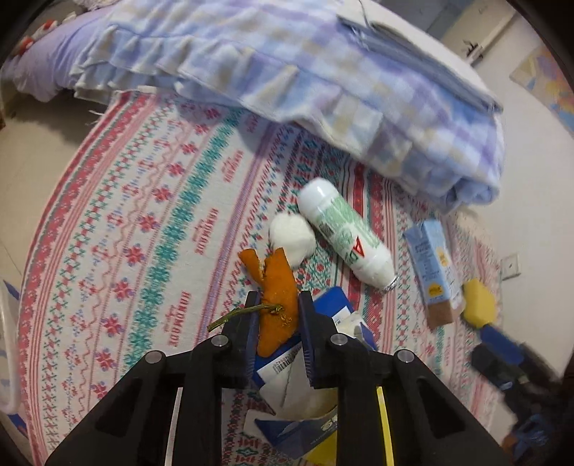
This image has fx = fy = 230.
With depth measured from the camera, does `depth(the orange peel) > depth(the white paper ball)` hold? No
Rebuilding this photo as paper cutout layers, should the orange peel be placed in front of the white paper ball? Yes
